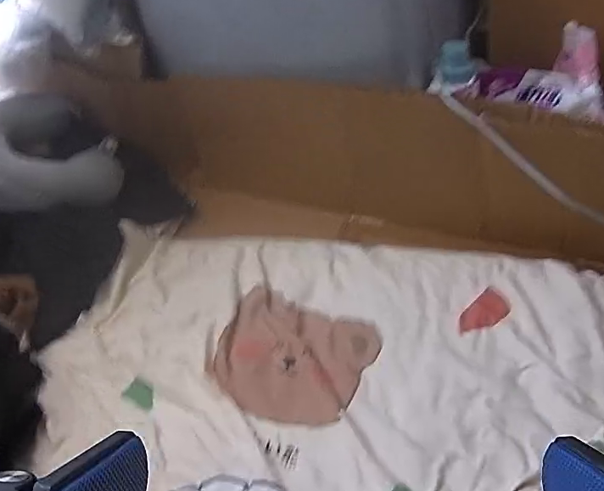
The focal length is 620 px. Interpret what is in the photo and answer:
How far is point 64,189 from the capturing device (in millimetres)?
927

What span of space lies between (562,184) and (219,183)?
1.952ft

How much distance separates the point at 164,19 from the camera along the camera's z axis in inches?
37.74

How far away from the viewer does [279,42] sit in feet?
2.95

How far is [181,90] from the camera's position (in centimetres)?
101.0

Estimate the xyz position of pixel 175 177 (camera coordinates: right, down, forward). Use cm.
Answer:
(-23.1, -12.5, 114.5)

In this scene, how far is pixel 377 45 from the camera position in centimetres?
84.6

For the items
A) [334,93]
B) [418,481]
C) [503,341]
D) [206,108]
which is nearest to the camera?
[418,481]

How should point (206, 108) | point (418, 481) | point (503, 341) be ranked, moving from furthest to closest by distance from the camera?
point (206, 108) → point (503, 341) → point (418, 481)

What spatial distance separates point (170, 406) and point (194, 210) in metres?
0.41

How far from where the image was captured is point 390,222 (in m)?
0.96

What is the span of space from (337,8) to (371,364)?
47.3 centimetres

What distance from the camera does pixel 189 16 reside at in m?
0.93

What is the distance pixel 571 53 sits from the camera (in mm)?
838

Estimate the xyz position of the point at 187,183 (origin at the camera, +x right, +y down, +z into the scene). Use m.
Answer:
(-0.208, -0.113, 1.140)

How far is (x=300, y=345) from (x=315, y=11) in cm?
45.2

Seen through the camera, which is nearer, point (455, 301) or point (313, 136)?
point (455, 301)

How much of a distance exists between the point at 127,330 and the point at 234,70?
0.42 meters

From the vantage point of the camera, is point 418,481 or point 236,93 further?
point 236,93

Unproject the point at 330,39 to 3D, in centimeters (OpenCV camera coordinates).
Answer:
(3.6, -28.9, 86.5)

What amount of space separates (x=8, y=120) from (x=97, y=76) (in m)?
0.17

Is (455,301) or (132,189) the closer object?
(455,301)

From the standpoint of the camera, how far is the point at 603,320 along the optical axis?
72.1 cm
